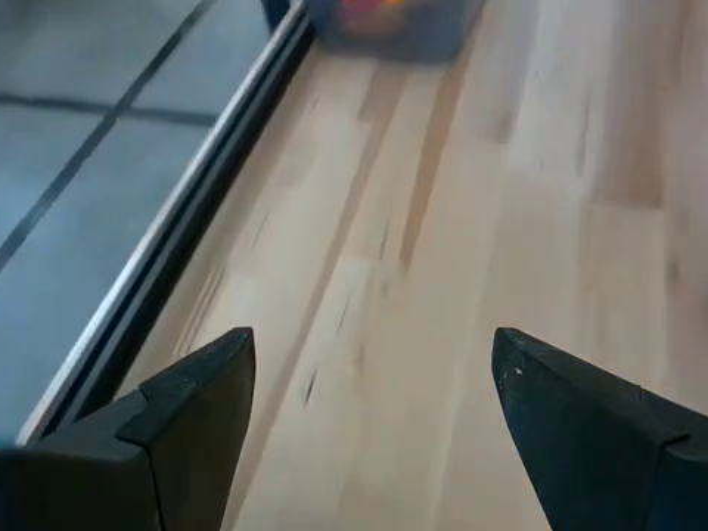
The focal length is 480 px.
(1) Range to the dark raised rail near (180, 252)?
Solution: Depth: 30.4 cm.
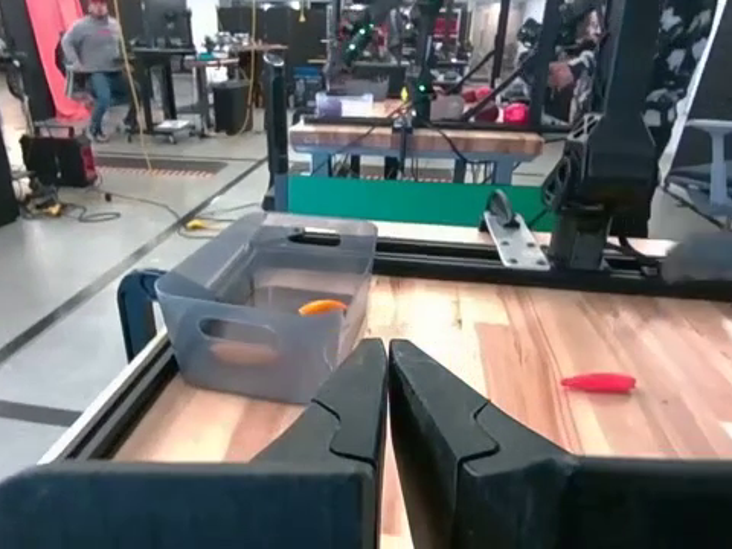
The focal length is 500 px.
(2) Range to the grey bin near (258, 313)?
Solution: Depth: 32.7 cm.
